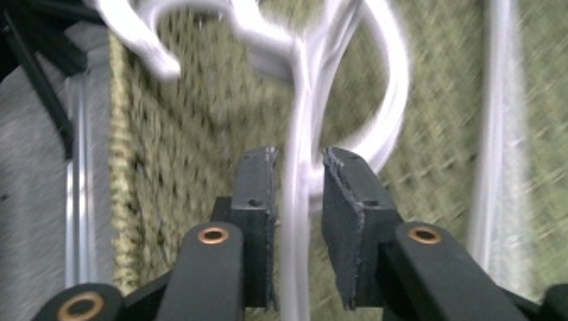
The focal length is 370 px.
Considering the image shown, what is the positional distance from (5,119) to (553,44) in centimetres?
143.4

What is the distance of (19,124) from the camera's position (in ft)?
3.721

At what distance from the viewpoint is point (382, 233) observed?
0.257 ft

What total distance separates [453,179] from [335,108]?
0.079m

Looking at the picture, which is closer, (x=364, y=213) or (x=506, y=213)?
(x=364, y=213)

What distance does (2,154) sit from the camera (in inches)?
43.14

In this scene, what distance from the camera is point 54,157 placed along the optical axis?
1.051 m

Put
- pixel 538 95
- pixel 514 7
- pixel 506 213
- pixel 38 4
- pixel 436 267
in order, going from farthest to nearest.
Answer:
1. pixel 38 4
2. pixel 514 7
3. pixel 538 95
4. pixel 506 213
5. pixel 436 267

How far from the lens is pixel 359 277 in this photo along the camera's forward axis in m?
0.080

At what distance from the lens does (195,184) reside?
0.172 metres

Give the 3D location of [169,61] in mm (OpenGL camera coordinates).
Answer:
(-46, 40, -144)

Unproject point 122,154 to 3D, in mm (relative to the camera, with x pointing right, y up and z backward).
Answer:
(-50, 2, -111)

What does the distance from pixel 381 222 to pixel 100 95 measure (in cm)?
122.7

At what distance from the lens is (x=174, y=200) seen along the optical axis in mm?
141

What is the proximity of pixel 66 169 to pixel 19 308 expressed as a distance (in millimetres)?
379

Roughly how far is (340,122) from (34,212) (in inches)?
42.23

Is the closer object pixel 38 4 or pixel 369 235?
pixel 369 235

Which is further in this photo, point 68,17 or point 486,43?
point 68,17

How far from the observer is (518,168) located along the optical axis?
198mm

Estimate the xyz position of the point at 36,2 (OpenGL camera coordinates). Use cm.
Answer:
(-68.2, 43.6, -95.1)

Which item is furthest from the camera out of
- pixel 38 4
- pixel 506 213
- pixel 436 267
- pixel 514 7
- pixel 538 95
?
pixel 38 4

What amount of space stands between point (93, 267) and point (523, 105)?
3.145 feet

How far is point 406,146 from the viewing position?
0.704ft
